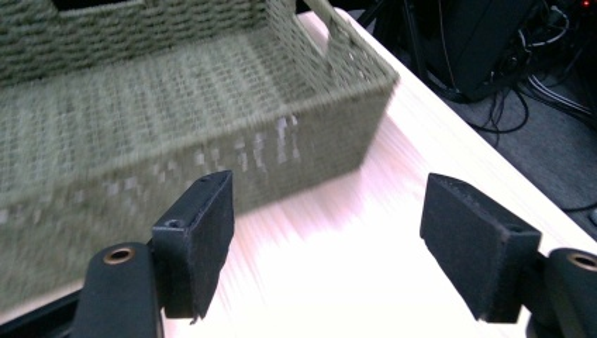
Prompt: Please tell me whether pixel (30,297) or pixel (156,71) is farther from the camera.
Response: pixel (156,71)

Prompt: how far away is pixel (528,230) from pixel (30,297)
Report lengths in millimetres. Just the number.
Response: 306

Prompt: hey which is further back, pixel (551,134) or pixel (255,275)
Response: pixel (551,134)

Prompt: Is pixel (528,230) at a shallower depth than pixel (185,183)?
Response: Yes

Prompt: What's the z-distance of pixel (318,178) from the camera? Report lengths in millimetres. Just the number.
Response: 286

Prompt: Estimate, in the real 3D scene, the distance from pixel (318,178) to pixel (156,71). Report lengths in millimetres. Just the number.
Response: 247

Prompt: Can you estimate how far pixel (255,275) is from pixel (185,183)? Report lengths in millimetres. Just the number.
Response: 100

